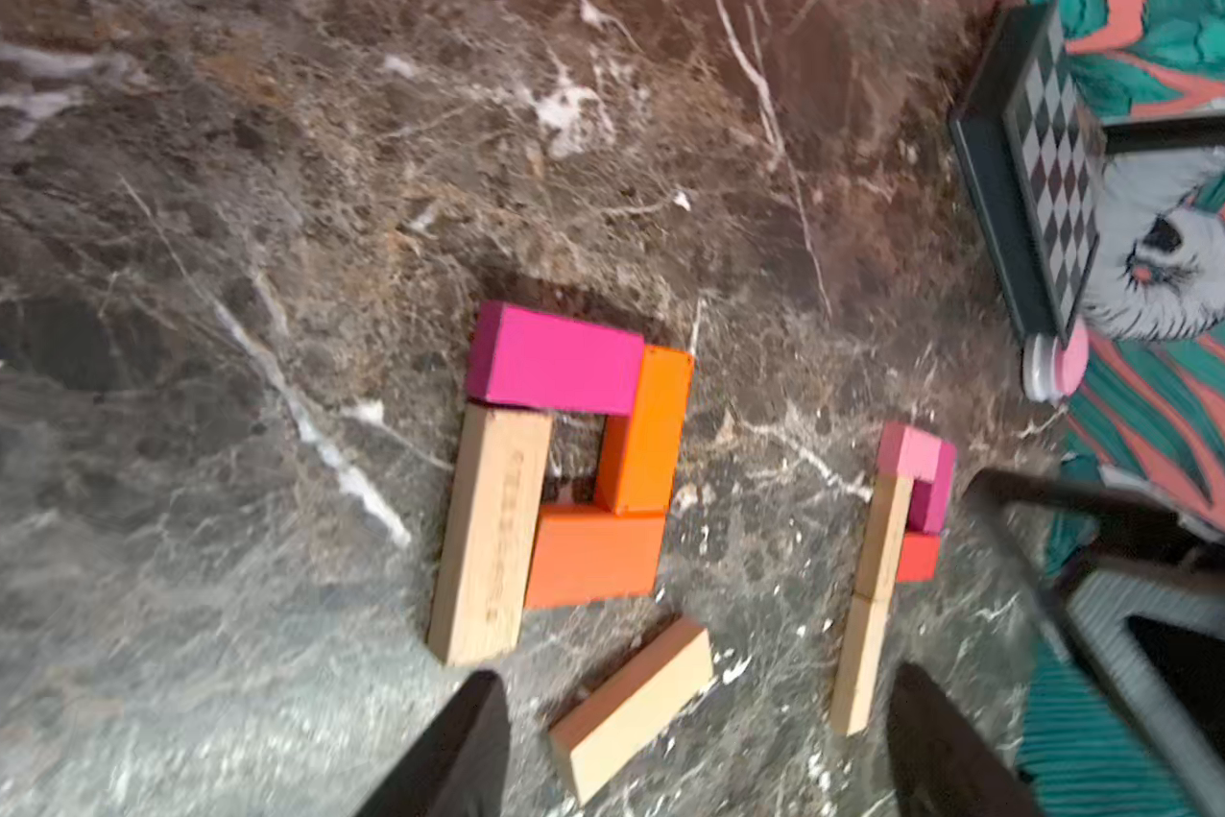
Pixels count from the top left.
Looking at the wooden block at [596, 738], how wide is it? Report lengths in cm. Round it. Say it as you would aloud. Three centimetres.
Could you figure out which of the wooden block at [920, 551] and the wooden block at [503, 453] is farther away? The wooden block at [920, 551].
